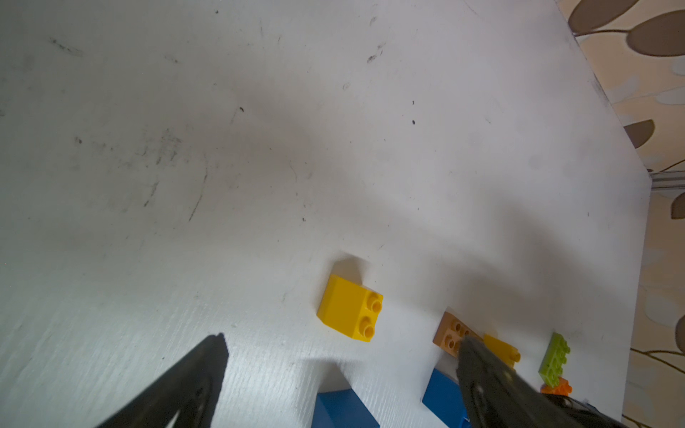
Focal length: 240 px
In the pointing direction, the distance still to close between the jaws and the yellow brick is 0.057m.
